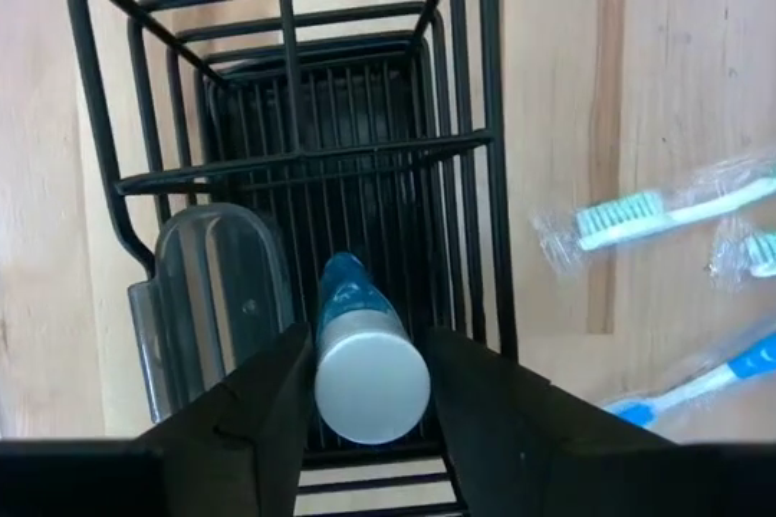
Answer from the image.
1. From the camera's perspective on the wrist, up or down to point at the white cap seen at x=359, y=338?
Up.
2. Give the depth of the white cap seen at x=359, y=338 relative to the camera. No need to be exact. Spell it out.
Nine centimetres.
